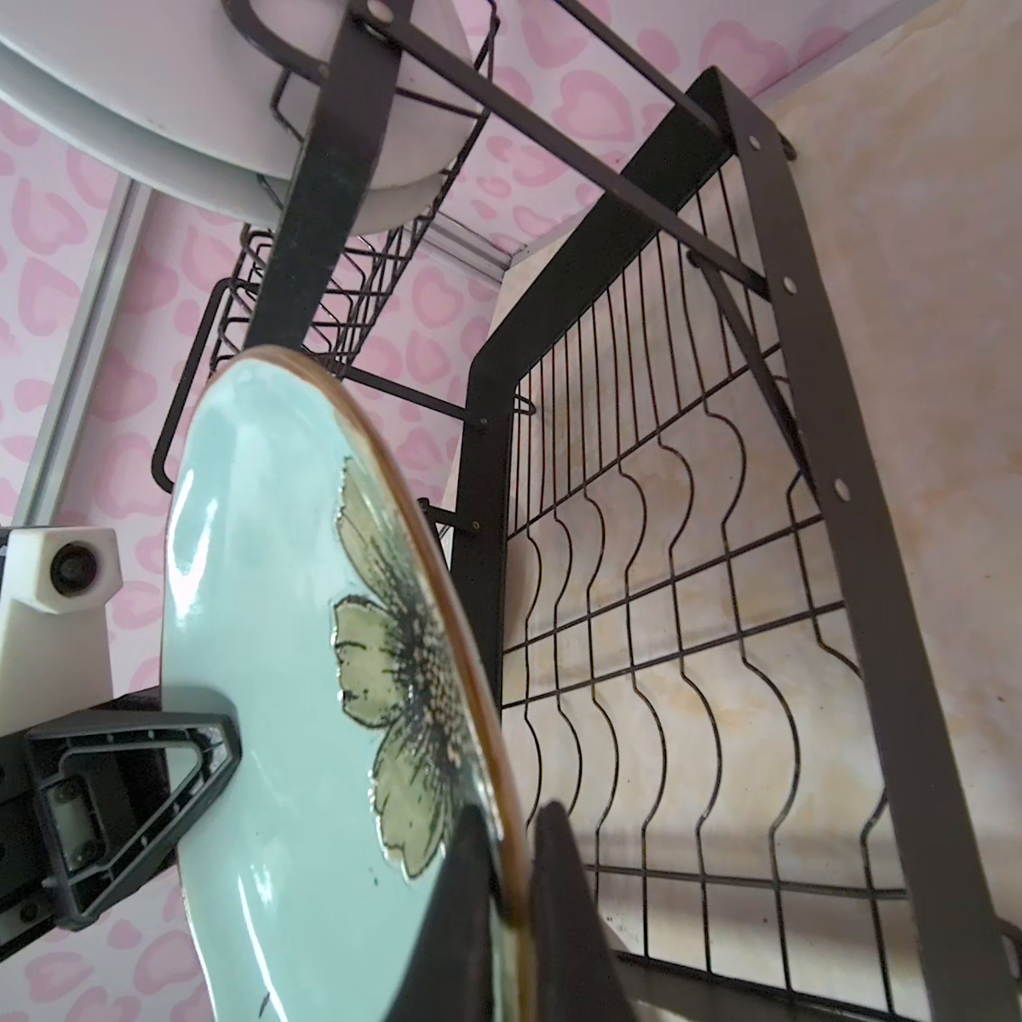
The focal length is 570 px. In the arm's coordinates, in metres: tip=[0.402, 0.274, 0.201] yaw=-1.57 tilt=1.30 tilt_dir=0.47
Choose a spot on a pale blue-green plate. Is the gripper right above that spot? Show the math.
Pale blue-green plate: at (315, 622)
Going straight down, the gripper lands at: (927, 868)
Offset right in the image ~ -0.068 m
Offset up in the image ~ 0.055 m
Image right, in the arm's axes = (cos(yaw), sin(yaw)) = (cos(-1.57), sin(-1.57)) = (0.001, -1.000)
Image up, in the arm's axes = (-sin(yaw), cos(yaw)) = (1.000, 0.001)
Move = offset right * image right + offset up * image up = -0.068 * (0.001, -1.000) + 0.055 * (1.000, 0.001) = (0.055, 0.068) m
New position = tip + move = (0.402, 0.274) + (0.055, 0.068) = (0.457, 0.342) m
Length of the move = sqrt(0.055**2 + 0.068**2) = 0.087 m
Lined up (within 0.02 m)? 0.087 >= 0.02, so no
